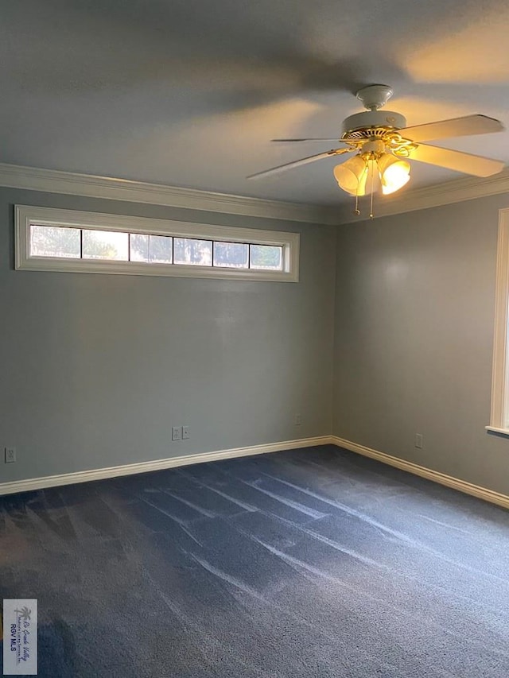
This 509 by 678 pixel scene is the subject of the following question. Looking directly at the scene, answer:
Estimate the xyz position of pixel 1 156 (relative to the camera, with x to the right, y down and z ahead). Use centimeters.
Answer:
(-172, -124, 357)

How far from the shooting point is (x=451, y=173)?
3912 mm

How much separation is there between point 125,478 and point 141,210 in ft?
7.43

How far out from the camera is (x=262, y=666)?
2148 mm

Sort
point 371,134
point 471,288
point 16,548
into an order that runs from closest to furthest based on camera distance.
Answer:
point 371,134 → point 16,548 → point 471,288

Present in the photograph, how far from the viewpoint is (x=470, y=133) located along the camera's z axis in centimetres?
212

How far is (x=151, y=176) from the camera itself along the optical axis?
13.4 ft

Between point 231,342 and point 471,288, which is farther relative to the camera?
point 231,342

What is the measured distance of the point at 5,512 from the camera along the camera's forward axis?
144 inches

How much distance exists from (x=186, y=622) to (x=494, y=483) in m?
2.65

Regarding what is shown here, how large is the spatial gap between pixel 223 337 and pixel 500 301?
2.38 m

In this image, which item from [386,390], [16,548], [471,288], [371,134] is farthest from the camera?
[386,390]

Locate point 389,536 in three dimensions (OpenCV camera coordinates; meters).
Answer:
(0.87, 1.27, 3.39)

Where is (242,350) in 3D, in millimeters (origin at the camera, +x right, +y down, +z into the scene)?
(-111, 115, 5051)

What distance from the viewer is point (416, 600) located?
2.65 m

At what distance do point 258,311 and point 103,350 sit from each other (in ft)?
5.05

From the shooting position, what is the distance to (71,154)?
11.5 feet

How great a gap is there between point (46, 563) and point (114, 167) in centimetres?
267

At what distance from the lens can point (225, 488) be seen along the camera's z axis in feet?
13.7

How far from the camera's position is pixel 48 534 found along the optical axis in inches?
131

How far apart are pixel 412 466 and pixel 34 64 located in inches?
162

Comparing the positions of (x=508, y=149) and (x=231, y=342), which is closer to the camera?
(x=508, y=149)

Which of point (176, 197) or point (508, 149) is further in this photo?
point (176, 197)
